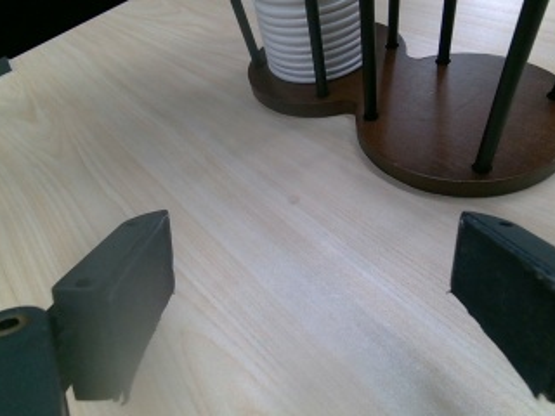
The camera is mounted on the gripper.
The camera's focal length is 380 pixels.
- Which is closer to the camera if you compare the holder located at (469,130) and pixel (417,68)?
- The holder located at (469,130).
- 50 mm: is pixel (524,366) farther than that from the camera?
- Yes.
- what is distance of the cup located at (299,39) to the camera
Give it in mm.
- Approximately 210 mm.
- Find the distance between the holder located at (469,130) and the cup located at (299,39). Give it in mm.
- Approximately 103 mm.
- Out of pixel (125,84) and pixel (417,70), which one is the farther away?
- Pixel (125,84).
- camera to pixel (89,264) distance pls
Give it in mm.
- Approximately 74 mm.
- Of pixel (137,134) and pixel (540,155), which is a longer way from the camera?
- Pixel (137,134).
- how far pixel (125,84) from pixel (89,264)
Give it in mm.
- Approximately 283 mm.
